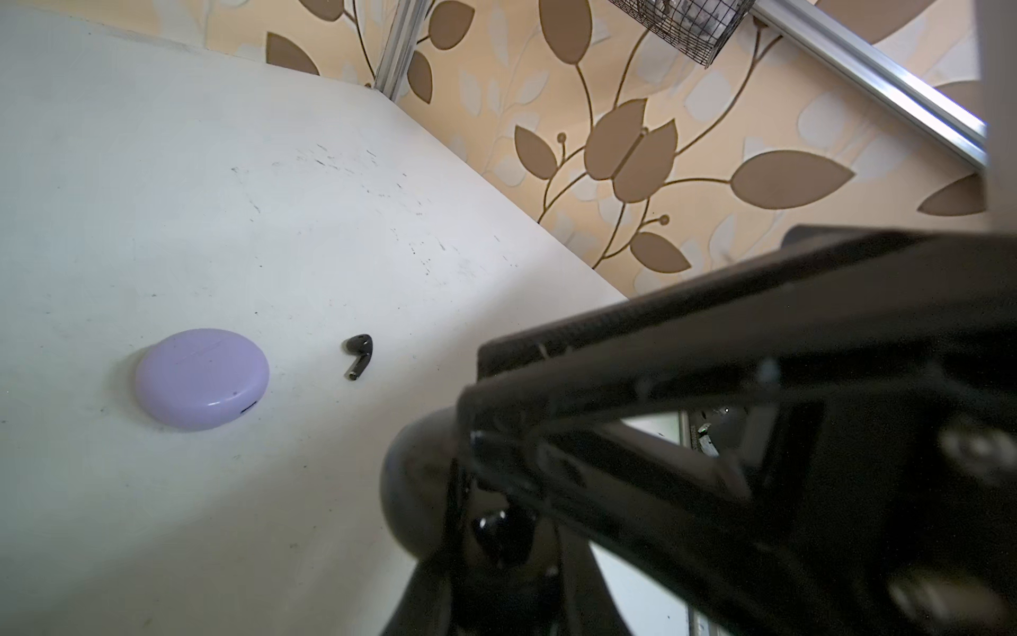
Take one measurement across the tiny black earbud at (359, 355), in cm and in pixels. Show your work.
True size ~ 2.5 cm
Edge pixels: (357, 335), (361, 374)
Size in the image = sqrt((361 - 357)**2 + (374 - 335)**2) = 39 px
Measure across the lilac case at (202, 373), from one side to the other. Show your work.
True size ~ 4.7 cm
Edge pixels: (202, 328), (202, 429)
Size in the image = 429 - 328 = 101 px
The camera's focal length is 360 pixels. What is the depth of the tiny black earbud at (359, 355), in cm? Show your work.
Depth = focal length * true size / size in the image = 360 * 2.5 / 39 = 23.1 cm
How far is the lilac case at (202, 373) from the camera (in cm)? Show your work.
Depth = focal length * true size / size in the image = 360 * 4.7 / 101 = 16.8 cm
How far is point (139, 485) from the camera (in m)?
0.143
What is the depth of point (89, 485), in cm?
13.6
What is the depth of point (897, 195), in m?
0.504
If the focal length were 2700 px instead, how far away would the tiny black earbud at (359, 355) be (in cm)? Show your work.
Depth = focal length * true size / size in the image = 2700 * 2.5 / 39 = 173.1 cm
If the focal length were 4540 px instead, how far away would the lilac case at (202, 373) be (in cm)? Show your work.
Depth = focal length * true size / size in the image = 4540 * 4.7 / 101 = 211.3 cm
